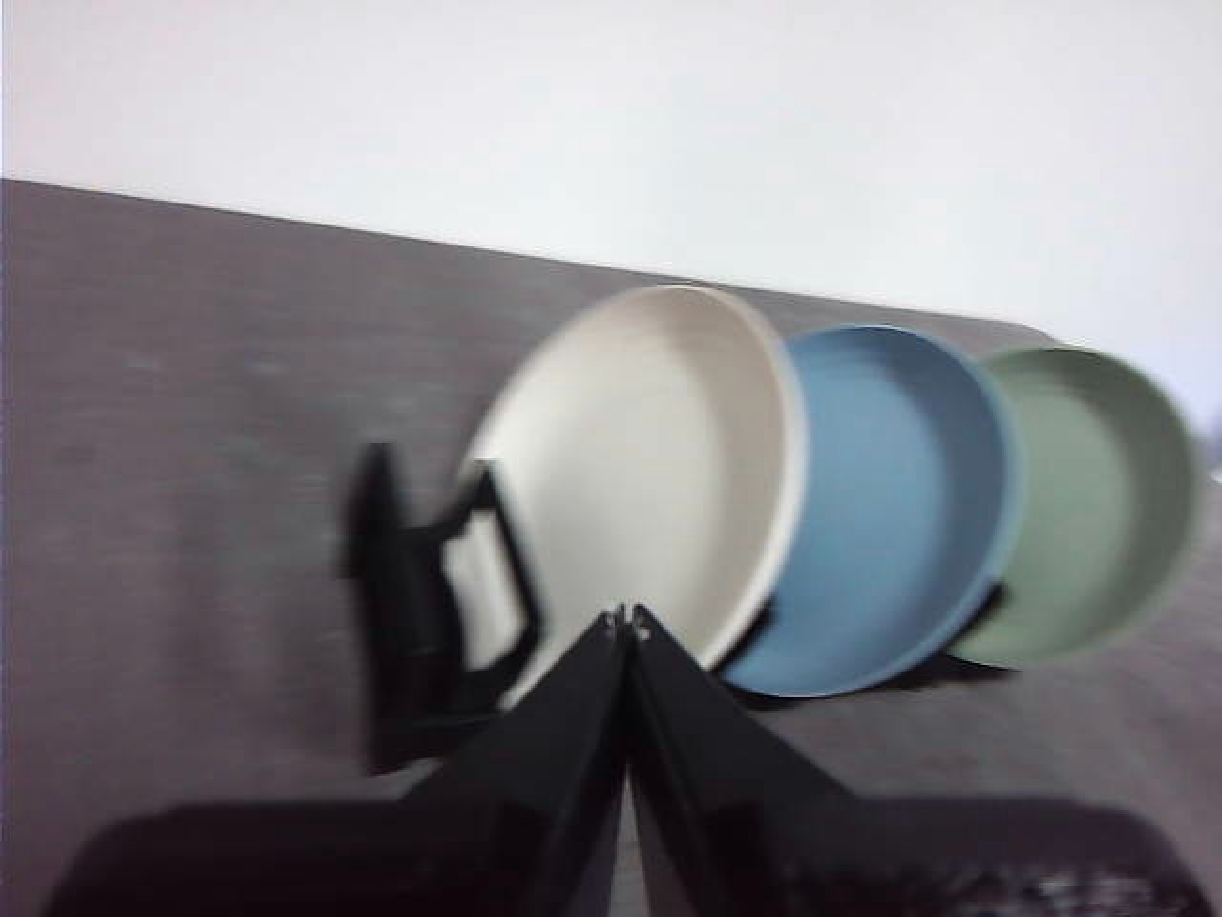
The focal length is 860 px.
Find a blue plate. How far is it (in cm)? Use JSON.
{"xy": [913, 501], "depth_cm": 43.8}
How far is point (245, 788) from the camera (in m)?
0.34
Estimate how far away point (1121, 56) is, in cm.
85.5
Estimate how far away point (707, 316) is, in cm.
39.5
